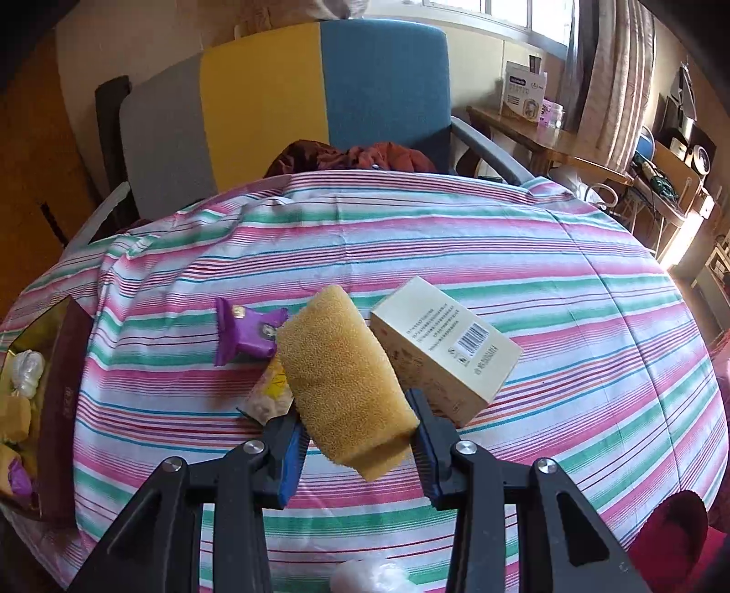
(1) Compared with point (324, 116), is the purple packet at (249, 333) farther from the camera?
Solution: nope
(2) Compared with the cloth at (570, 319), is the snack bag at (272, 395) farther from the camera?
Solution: nope
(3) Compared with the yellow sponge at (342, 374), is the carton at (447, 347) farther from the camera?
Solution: yep
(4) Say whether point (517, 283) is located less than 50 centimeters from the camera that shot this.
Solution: yep
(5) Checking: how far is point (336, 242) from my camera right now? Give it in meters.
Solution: 0.306 meters
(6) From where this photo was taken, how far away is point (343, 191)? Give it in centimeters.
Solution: 34.1 centimeters
